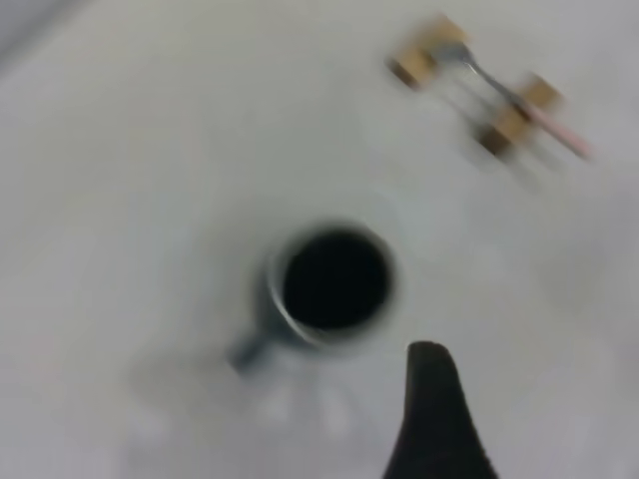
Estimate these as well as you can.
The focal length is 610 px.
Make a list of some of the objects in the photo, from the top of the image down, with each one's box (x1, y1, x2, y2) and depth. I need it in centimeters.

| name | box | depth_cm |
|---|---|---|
| wooden block | [390, 16, 467, 89] | 49.6 |
| spoon with pink handle | [427, 43, 591, 159] | 50.6 |
| wooden block | [478, 76, 560, 156] | 49.1 |

